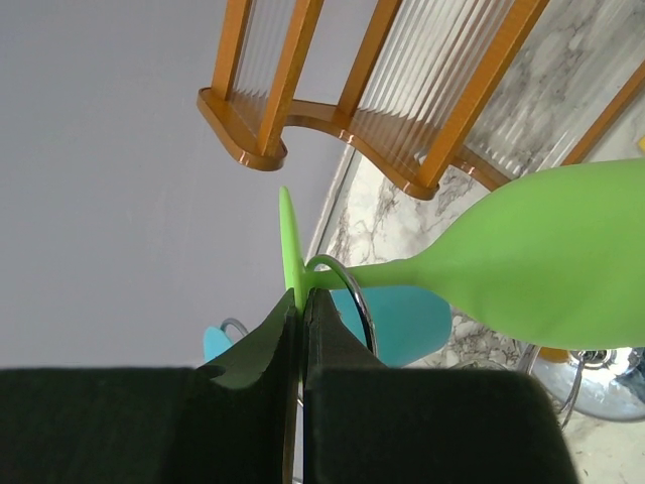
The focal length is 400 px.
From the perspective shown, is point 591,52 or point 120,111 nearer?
point 591,52

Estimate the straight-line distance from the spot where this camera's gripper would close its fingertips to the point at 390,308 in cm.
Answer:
14.6

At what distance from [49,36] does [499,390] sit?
0.470 m

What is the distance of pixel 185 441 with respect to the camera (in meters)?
0.033

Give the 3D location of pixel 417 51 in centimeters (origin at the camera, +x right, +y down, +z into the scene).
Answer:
(11.7, -24.9, 50.1)

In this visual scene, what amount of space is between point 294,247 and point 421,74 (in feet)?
1.408

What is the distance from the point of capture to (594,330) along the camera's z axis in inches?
5.68

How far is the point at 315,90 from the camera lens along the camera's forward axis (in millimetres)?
555

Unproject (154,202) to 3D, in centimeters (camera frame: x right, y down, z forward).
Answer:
(-22.6, -5.9, 51.8)

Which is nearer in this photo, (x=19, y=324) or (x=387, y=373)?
(x=387, y=373)

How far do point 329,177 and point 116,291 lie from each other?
1.220 feet

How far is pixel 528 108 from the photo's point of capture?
408 mm

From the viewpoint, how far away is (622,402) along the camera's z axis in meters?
0.353

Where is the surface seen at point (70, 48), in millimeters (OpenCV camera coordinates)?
(-244, -189, 372)

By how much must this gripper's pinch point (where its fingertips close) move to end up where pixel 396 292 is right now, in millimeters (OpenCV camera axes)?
(59, 15, 144)

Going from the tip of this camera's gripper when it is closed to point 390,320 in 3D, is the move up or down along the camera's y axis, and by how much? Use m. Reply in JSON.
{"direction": "down", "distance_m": 0.033}

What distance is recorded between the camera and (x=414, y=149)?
0.385 metres

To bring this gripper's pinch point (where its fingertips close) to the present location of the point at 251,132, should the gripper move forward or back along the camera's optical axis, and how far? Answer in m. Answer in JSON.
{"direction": "forward", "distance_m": 0.138}

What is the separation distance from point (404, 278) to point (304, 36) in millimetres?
155

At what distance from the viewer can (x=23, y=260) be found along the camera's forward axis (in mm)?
466

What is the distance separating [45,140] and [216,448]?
0.479 meters

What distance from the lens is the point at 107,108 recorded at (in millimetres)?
420

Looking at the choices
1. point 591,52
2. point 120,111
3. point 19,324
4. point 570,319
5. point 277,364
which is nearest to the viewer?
point 277,364

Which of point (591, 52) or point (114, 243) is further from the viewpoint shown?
point (114, 243)

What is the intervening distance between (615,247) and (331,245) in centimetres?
56.7

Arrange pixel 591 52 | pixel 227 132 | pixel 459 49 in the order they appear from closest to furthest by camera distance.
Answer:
pixel 227 132
pixel 591 52
pixel 459 49

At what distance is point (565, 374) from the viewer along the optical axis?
14.94 inches
